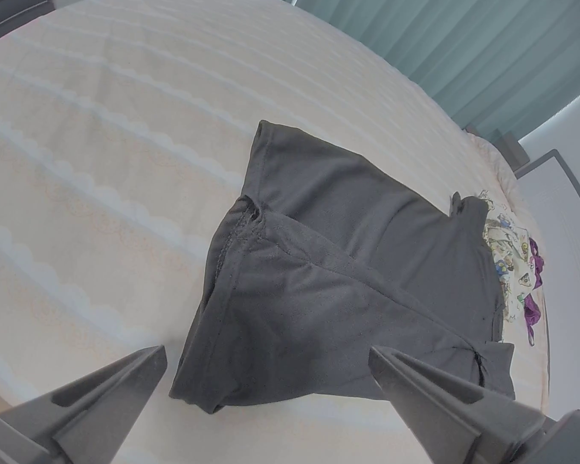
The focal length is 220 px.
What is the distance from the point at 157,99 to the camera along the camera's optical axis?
0.204 m

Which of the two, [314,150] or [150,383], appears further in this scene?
[314,150]

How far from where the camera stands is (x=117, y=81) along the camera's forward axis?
19.0 cm

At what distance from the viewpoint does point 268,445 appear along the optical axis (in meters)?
0.115

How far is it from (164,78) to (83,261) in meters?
0.245

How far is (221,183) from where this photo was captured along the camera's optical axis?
194 millimetres

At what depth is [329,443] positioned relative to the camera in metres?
0.132

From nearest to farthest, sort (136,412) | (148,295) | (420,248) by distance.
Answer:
(136,412), (148,295), (420,248)

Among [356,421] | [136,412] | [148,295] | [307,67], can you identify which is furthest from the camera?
[307,67]

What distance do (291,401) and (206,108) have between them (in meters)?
0.301

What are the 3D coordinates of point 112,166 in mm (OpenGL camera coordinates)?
(-150, 59, -152)

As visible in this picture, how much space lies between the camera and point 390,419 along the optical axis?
0.163 m

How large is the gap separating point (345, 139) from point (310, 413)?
345 mm

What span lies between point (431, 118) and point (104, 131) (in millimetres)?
977

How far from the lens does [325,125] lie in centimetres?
32.0

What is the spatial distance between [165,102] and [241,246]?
194 mm

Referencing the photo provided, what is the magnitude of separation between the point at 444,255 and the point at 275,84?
37.8 cm

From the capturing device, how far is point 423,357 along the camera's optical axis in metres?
0.206

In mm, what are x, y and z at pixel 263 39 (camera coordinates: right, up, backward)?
(-47, 427, -398)

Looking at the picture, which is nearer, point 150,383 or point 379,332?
point 150,383

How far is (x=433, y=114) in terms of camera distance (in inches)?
31.44

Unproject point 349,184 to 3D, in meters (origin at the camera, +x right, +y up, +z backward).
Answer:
(0.074, 0.059, -0.267)
